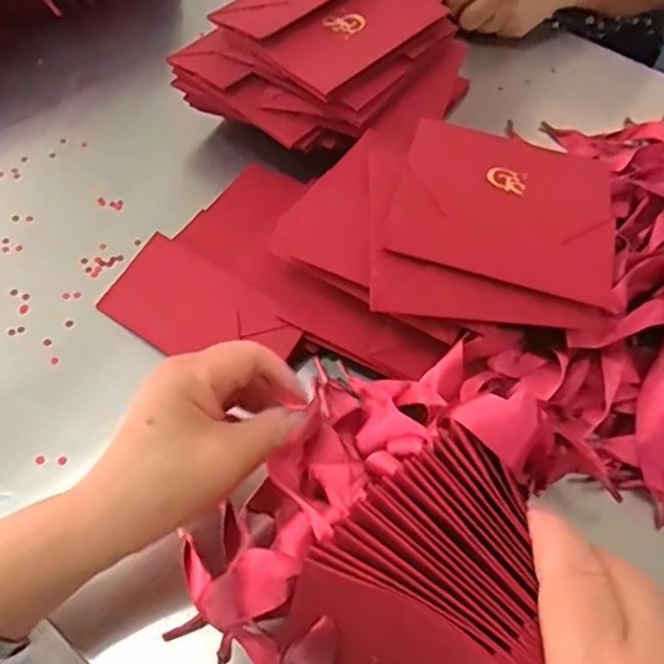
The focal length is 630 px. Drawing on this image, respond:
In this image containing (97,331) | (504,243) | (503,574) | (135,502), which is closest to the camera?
(503,574)

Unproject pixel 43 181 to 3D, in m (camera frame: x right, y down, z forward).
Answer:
(-0.235, -0.122, 0.516)

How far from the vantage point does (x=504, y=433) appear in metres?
0.263

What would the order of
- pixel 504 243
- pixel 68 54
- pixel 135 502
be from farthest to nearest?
pixel 68 54 > pixel 504 243 > pixel 135 502

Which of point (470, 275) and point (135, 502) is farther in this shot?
point (470, 275)

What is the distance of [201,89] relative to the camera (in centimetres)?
50.2

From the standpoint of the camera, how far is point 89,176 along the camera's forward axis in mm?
522

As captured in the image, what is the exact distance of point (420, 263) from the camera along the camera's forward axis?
0.389m

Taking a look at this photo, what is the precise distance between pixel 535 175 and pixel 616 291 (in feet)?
0.331

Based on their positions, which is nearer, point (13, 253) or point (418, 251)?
point (418, 251)

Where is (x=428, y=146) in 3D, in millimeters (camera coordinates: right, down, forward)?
(68, -131, 447)

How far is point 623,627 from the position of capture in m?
0.195

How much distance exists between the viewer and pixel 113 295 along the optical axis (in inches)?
17.81

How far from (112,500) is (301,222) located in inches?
8.97

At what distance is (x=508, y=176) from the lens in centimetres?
43.7

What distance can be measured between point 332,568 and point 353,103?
35.7 centimetres

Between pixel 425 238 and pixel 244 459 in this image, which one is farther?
pixel 425 238

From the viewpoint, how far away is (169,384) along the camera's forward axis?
285 mm

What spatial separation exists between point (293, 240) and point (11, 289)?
0.209 metres

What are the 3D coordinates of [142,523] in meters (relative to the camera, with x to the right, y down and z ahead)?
(-0.084, 0.085, 0.280)

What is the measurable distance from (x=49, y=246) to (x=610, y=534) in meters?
0.438

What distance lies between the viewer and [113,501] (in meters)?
0.272

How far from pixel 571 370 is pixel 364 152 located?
0.677 feet
